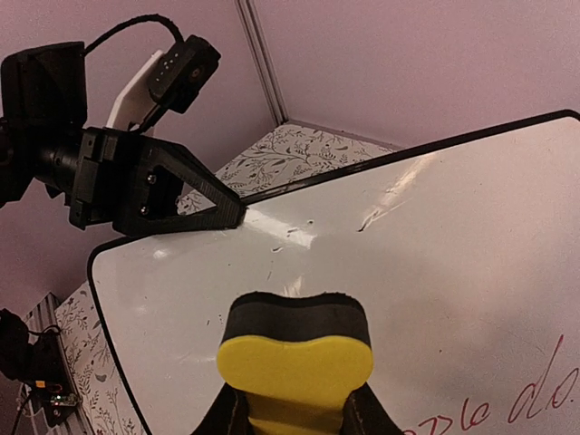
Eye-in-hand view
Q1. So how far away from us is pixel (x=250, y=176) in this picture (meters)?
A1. 0.63 m

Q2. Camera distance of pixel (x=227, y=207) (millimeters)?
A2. 188 mm

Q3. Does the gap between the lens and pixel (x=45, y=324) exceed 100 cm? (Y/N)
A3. N

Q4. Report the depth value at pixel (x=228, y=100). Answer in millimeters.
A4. 705 mm

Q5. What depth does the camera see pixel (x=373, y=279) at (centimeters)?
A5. 18 cm

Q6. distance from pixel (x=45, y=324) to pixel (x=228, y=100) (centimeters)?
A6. 66 cm

